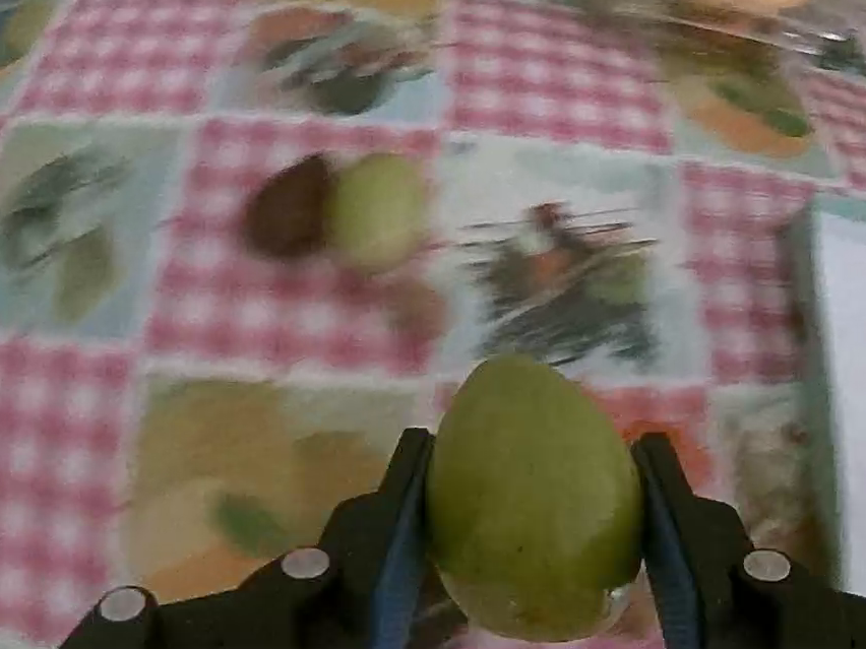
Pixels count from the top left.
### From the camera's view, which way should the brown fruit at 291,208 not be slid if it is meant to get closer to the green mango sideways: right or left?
left

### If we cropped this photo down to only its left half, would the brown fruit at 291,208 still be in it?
yes

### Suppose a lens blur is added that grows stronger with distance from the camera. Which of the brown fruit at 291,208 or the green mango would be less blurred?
the green mango

